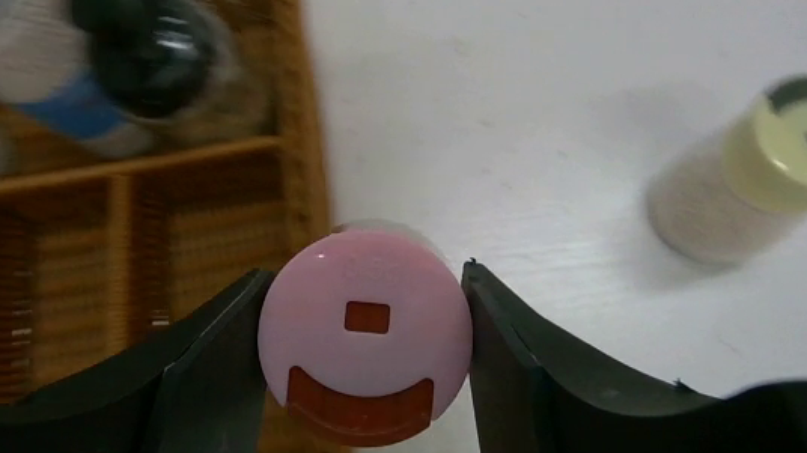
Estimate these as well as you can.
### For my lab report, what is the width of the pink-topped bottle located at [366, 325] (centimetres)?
4.6 centimetres wide.

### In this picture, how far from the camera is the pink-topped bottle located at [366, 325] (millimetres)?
123 millimetres.

